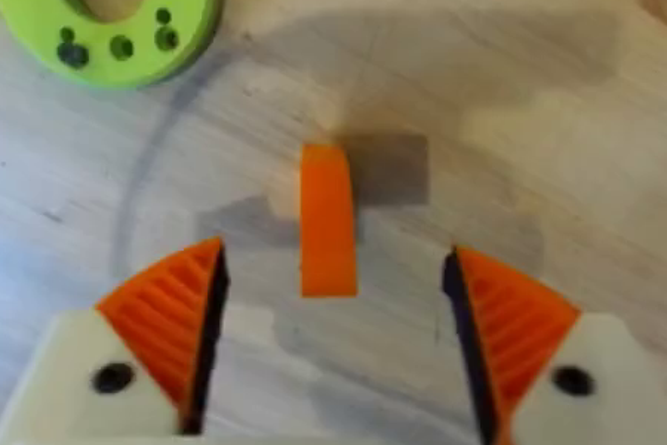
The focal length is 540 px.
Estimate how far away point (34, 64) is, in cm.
24.3
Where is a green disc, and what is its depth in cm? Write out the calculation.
Location: (107, 30)
Opposite edges: (12, 33), (214, 33)
Apparent span = 214 − 12 = 202 px
True span ≈ 8.1 cm
Depth = focal length × true span ÷ apparent span = 540 × 8.1 ÷ 202 = 21.7 cm
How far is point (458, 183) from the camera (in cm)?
26.8
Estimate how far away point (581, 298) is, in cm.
29.1
